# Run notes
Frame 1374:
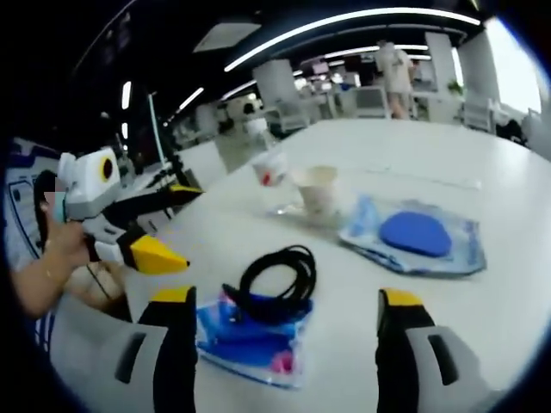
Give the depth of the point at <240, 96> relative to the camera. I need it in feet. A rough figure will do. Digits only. 15
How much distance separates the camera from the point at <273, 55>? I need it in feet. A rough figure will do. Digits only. 13
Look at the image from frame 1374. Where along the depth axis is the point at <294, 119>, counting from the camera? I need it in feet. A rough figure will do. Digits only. 9
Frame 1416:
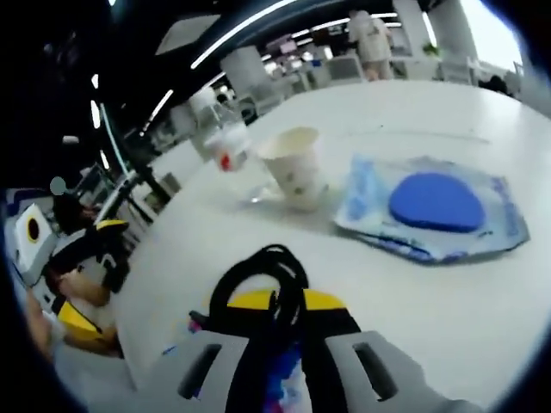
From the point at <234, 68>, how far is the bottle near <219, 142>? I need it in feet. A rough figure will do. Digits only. 18
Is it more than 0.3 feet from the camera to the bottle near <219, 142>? Yes.
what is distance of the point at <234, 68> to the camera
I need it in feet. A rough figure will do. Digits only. 13
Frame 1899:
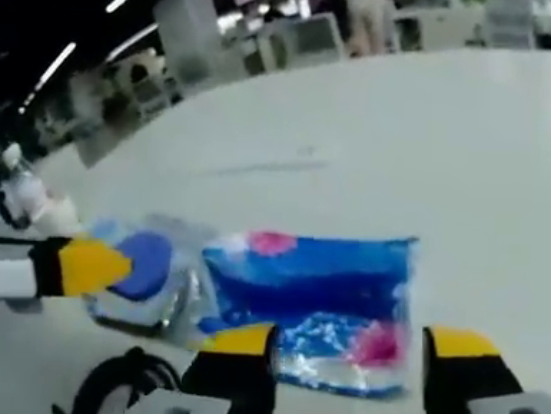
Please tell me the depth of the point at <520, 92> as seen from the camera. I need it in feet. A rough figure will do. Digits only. 1
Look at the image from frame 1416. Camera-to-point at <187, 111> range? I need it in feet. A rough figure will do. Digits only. 13
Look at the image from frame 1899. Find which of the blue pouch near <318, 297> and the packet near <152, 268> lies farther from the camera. packet
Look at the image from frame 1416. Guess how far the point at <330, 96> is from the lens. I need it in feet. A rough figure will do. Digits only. 2
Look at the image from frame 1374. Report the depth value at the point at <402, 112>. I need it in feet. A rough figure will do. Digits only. 6
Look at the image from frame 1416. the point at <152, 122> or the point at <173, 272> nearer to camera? point at <173, 272>
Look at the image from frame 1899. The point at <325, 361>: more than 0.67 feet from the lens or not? No.
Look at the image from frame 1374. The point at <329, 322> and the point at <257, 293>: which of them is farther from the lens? point at <257, 293>
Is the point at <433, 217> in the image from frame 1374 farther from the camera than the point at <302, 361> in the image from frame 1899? Yes.
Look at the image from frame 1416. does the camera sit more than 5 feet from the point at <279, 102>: Yes.
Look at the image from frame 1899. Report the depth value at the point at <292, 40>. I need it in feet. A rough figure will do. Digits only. 7
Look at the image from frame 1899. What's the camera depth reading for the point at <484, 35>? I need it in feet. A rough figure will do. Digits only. 6
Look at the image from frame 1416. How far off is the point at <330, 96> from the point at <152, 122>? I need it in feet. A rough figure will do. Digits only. 18
